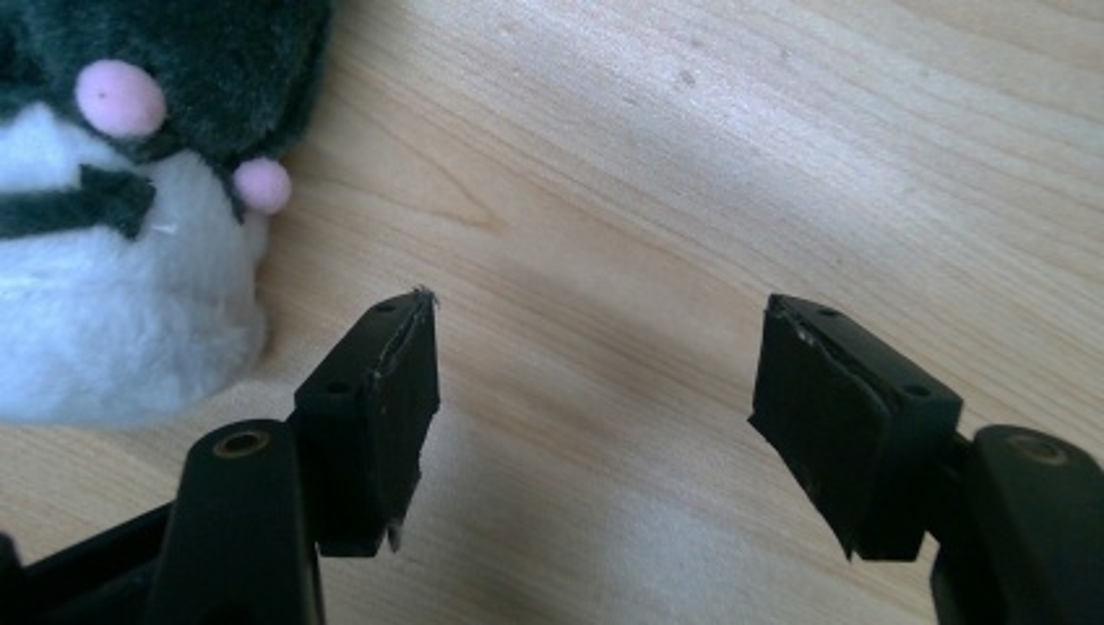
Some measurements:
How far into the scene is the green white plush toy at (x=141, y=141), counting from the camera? 8 cm
